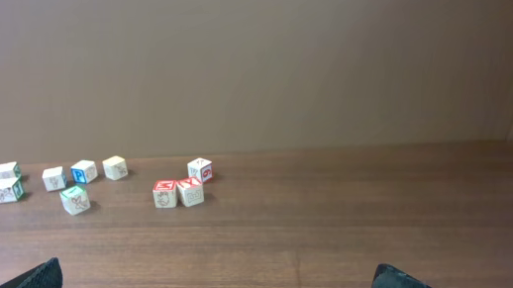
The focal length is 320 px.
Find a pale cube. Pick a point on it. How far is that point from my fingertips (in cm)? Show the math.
Where the fingertips would meet: at (216, 279), depth ≈ 9.5 cm
Pale cube: at (75, 201), depth ≈ 46.7 cm
Ahead = object depth - fingertip depth = 46.7 - 9.5 = 37.2 cm
Right of the fingertips ≈ -20.5 cm
Down from the fingertips ≈ 2.3 cm
Total distance = √(ahead² + right² + down²) = √(37.2² + (-20.5)² + 2.3²) = 42.5 cm
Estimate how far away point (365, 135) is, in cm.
60.9
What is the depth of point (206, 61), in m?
0.56
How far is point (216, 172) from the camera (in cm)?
55.9
